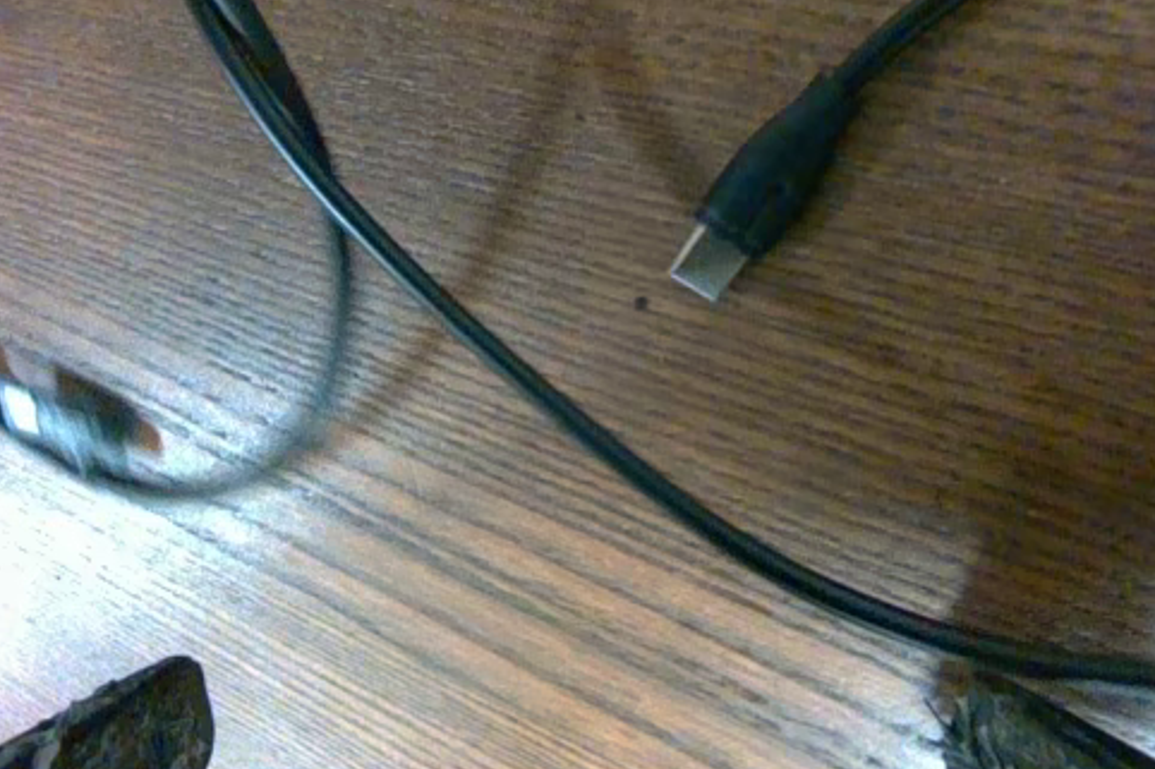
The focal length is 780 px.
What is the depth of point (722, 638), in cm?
11.3
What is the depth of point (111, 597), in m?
0.172
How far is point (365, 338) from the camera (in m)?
0.128
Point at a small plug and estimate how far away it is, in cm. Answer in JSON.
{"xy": [772, 173], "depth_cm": 9.1}
